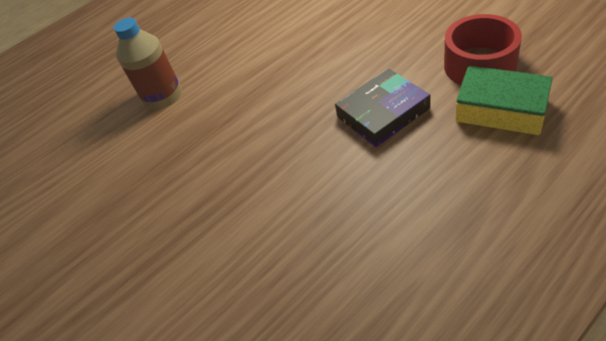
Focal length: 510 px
Is the spot at pixel (392, 33) located more distant from the camera compared to the box at (383, 107)? Answer in JSON.
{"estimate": true}

Is the bottle at (146, 66) at a shallower depth than the sponge at (504, 99)? Answer in JSON.
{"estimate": false}

ok so the spot at pixel (146, 28) and the spot at pixel (483, 120), which one is further away from the camera in this shot
Answer in JSON.
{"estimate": "spot at pixel (146, 28)"}

i need the depth for the spot at pixel (531, 86)
Report lengths in millimeters. No need to be exact. Answer in JSON.
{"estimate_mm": 587}

How far away does the spot at pixel (421, 107) sit from the point where this was shot (millimeters)? No need to be exact. Answer in JSON.
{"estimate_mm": 632}

Can you tell how far the spot at pixel (130, 75) is from the camera (millimeters)? No need to be exact. Answer in JSON.
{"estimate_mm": 704}

Along the viewing direction, how far away is the spot at pixel (386, 134) (millimeters)? No need to be exact. Answer in JSON.
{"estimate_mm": 620}

